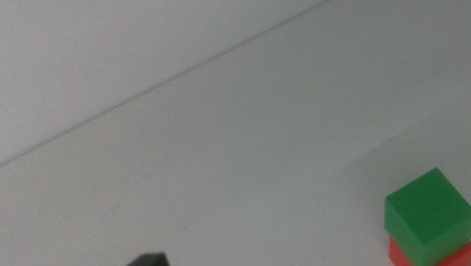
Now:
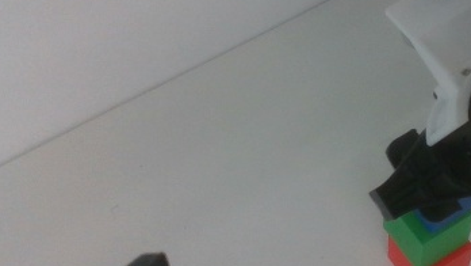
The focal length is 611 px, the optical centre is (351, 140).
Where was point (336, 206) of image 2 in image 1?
[337, 206]
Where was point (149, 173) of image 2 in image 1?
[150, 172]
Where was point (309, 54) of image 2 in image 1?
[310, 54]
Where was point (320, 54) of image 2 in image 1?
[321, 54]
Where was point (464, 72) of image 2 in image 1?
moved
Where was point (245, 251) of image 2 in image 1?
[246, 251]
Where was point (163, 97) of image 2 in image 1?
[164, 95]
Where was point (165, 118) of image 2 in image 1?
[166, 117]
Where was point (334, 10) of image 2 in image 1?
[336, 9]
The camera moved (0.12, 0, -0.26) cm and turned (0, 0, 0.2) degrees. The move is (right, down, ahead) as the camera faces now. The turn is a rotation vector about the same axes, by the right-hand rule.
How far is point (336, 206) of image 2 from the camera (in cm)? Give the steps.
Same point in image 1: (337, 206)
Lens distortion: small
Corrected for the turn = (337, 206) rotated by (0, 0, -0.2) degrees = (337, 206)
Disparity in x = 337 - 336 = 1 px, too small to triangulate
Estimated depth ≈ 59.1 cm
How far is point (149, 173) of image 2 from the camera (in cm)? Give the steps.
Same point in image 1: (150, 172)
Lens distortion: small
Corrected for the turn = (150, 172) rotated by (0, 0, -0.2) degrees = (150, 173)
Disparity in x = 150 - 149 = 1 px, too small to triangulate
Estimated depth ≈ 63.3 cm
